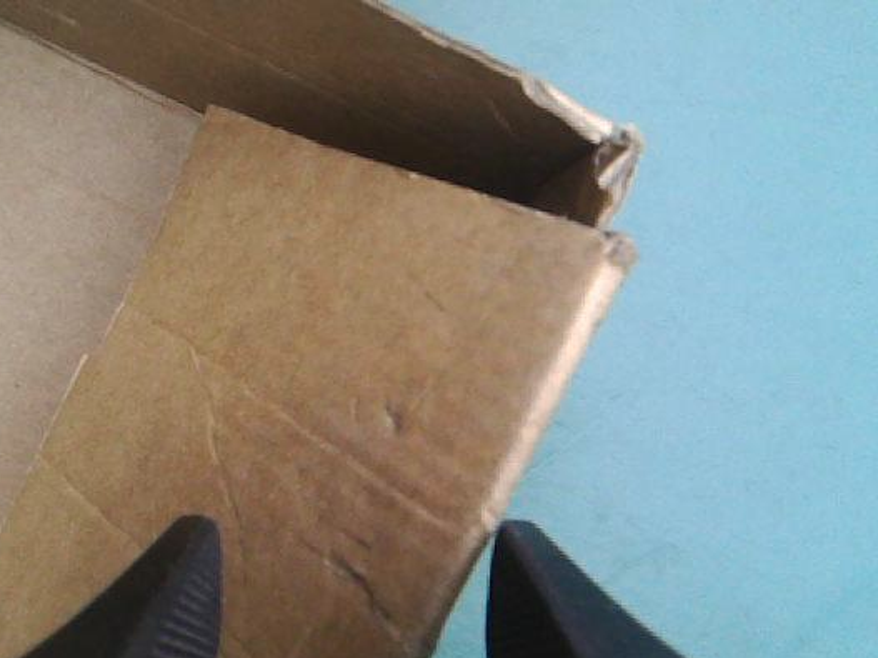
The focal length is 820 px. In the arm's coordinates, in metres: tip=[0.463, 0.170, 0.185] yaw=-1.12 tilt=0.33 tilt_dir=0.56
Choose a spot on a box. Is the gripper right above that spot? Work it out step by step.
Box: at (337, 353)
Going straight down, the gripper lands at: (354, 577)
Error right in the picture ~ -0.003 m
Error up in the picture ~ 0.033 m
Picture right, in the arm's axes = (cos(yaw), sin(yaw)) = (cos(-1.12), sin(-1.12)) = (0.436, -0.900)
Picture up, in the arm's axes = (-sin(yaw), cos(yaw)) = (0.900, 0.436)
Move = error right * picture right + error up * picture up = -0.003 * (0.436, -0.900) + 0.033 * (0.900, 0.436) = (0.028, 0.017) m
New position = tip + move = (0.463, 0.170) + (0.028, 0.017) = (0.491, 0.187) m
Length of the move = sqrt(0.028**2 + 0.017**2) = 0.033 m
Lined up (within 0.02 m)? 0.033 >= 0.02, so no
